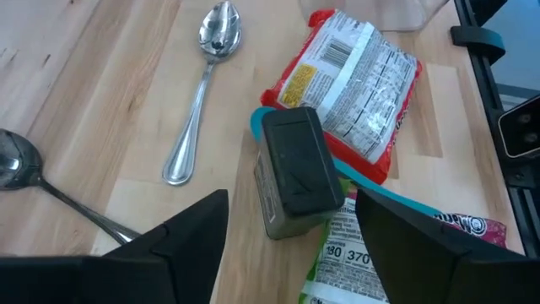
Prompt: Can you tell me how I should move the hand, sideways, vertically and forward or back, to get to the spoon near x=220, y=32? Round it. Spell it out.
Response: left by two inches, then up by three inches, then forward by seven inches

